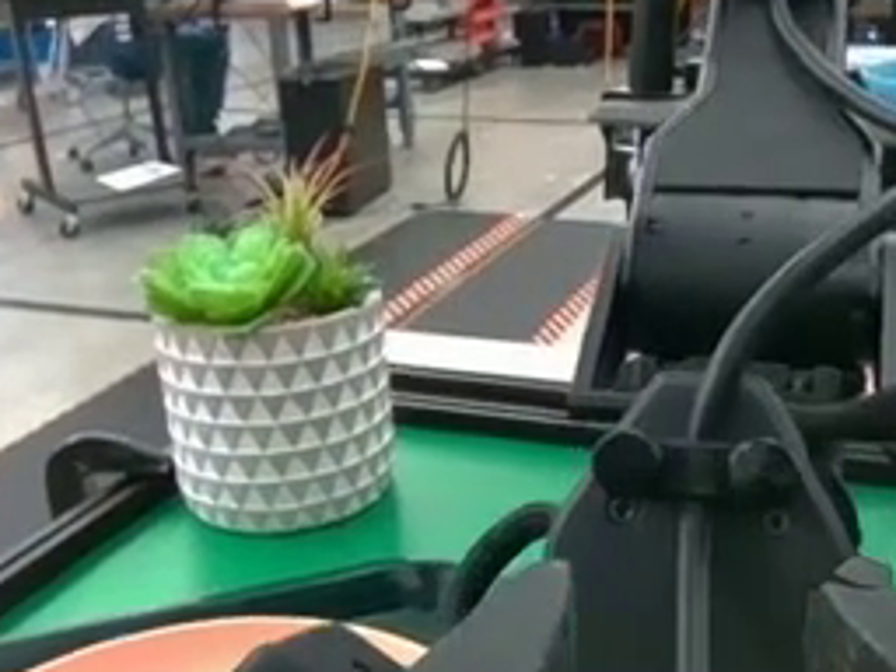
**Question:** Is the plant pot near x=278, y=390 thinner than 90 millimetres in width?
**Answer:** no

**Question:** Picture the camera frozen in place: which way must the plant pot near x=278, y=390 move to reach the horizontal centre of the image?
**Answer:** right

